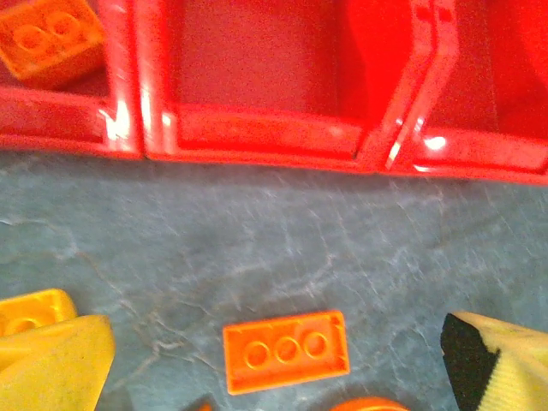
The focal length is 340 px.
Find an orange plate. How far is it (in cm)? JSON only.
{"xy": [301, 348], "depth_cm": 17.7}
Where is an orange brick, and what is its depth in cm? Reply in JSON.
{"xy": [52, 38], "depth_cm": 16.3}
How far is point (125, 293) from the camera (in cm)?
17.5
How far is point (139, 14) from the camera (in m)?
0.118
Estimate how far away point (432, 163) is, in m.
0.184
